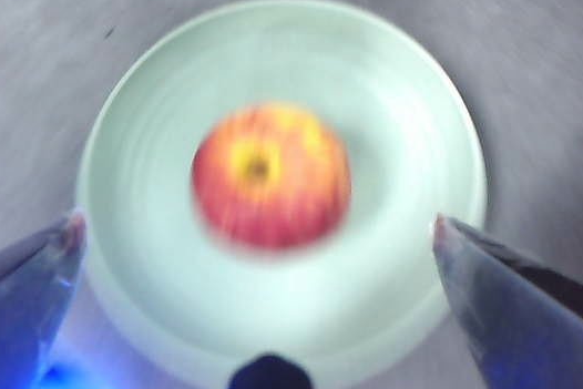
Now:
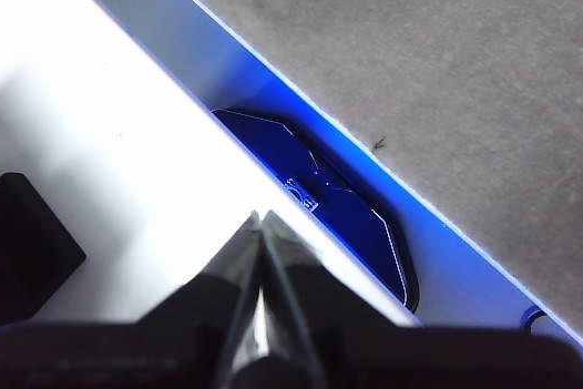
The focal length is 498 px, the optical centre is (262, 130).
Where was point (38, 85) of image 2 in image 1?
out of view
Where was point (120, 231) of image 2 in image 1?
out of view
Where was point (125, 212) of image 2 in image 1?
out of view
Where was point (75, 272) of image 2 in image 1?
out of view
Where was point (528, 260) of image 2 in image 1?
out of view
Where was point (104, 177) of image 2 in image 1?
out of view
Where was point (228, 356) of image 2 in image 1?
on the gripper
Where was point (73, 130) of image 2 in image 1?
out of view
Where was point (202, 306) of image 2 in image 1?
on the gripper
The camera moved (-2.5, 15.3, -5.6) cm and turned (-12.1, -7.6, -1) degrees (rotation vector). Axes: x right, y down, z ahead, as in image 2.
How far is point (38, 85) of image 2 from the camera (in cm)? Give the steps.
In image 1: out of view, so can't triangulate
Estimated depth ≈ 38.2 cm
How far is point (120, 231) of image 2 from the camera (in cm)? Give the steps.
In image 1: out of view, so can't triangulate
Estimated depth ≈ 34.7 cm
